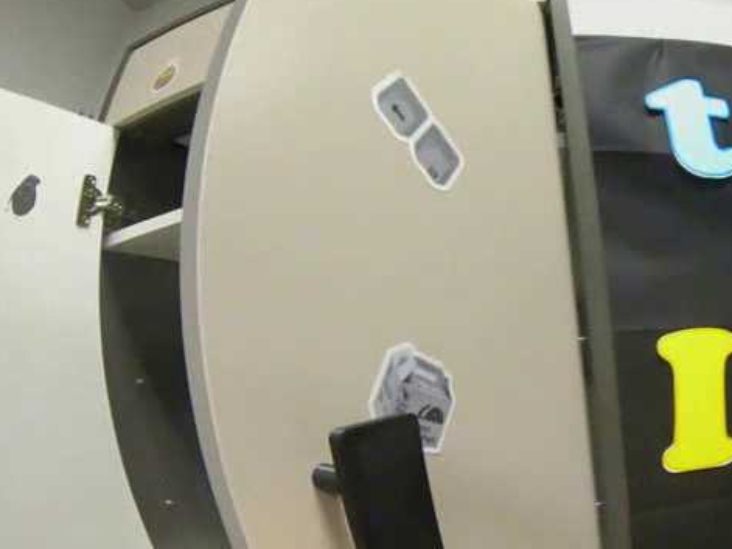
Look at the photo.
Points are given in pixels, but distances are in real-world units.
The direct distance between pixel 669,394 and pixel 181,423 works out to 794 millimeters.
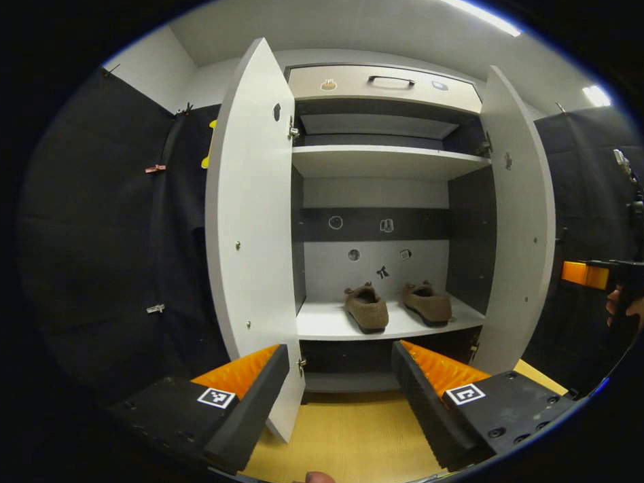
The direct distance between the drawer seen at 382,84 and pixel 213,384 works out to 616 millimeters.
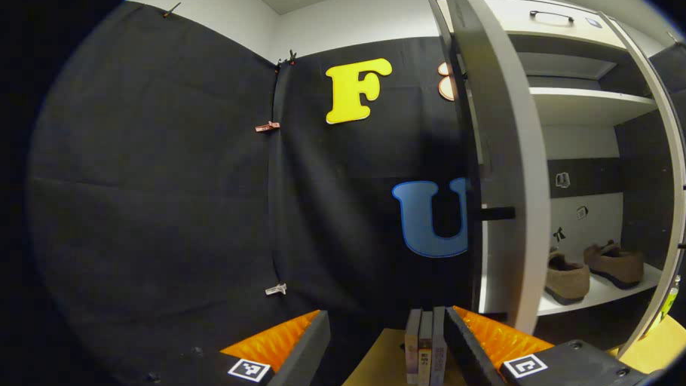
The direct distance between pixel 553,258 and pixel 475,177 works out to 320 millimeters.
